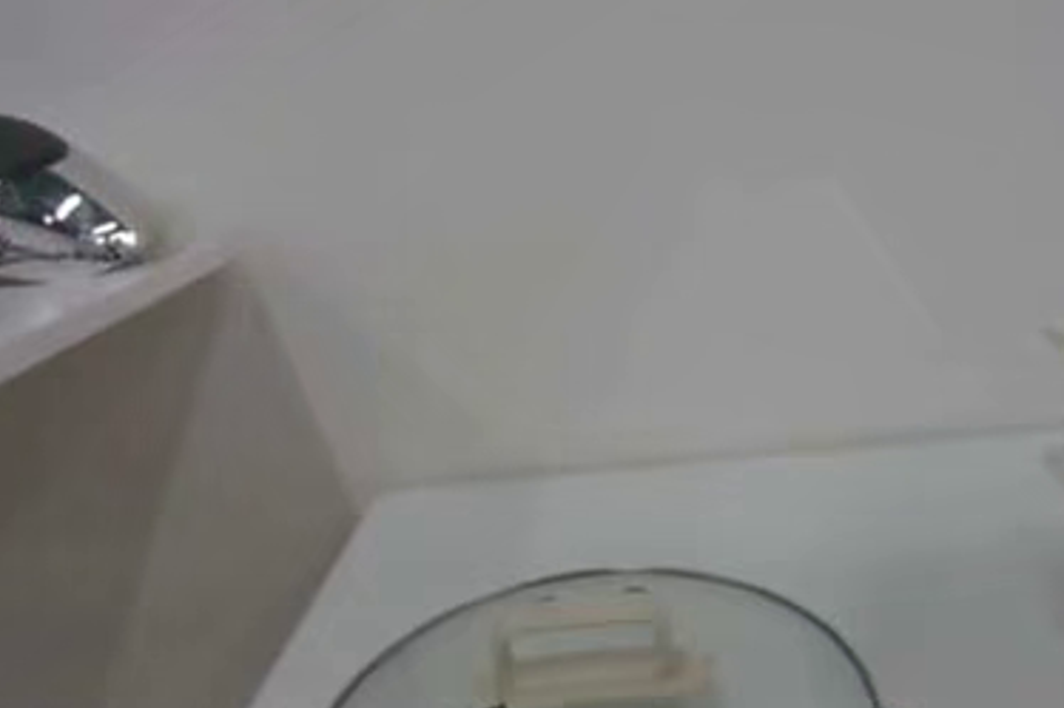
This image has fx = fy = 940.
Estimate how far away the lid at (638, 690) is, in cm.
51.0
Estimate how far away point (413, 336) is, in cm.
71.3
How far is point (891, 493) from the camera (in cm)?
65.4
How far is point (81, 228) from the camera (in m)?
0.603
